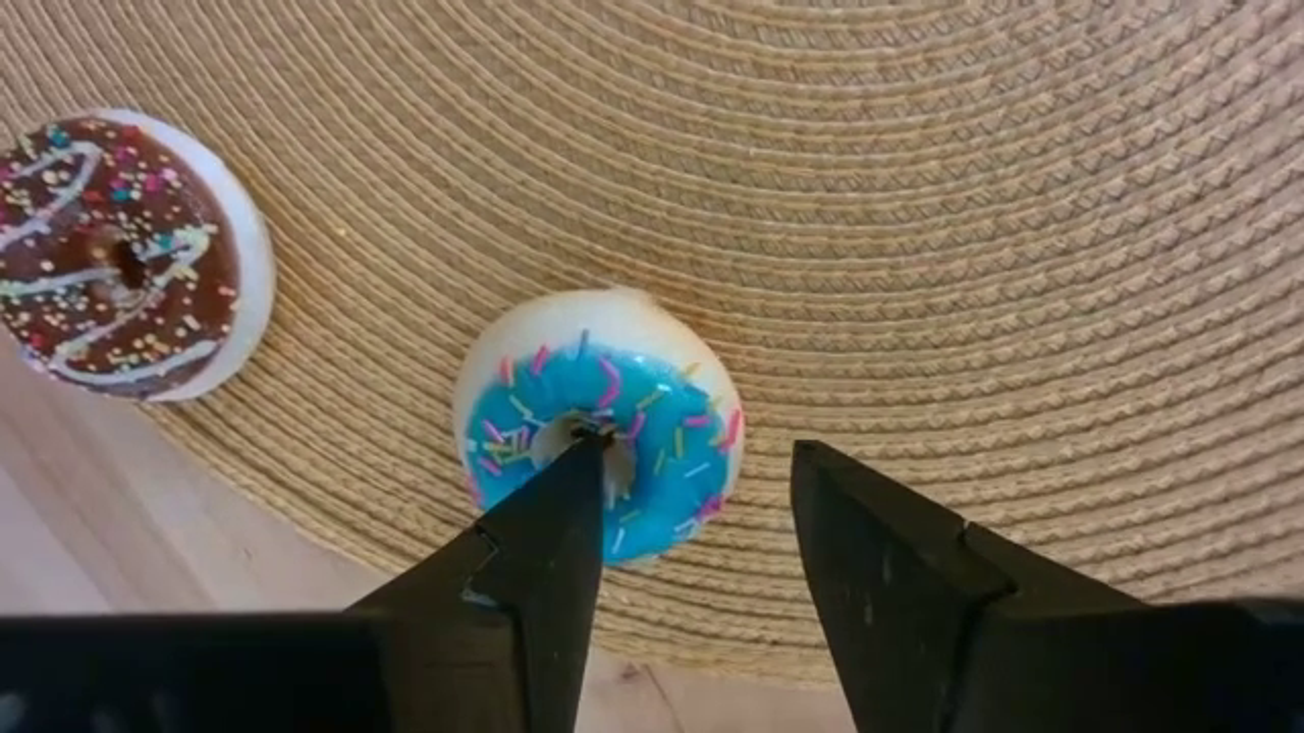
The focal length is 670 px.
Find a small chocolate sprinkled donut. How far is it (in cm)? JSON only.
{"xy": [127, 257], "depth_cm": 11.2}
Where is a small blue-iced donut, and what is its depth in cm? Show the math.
Location: (653, 469)
Endpoints: (467, 358), (735, 478)
Span in pixels = √((735 - 467)² + (478 - 358)²) = 294 px
Real span ≈ 4.7 cm
Depth = focal length · real span / span in pixels = 670 · 4.7 / 294 = 10.7 cm
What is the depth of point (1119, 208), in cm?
9.9
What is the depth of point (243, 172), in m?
0.12
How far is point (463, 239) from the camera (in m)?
0.11
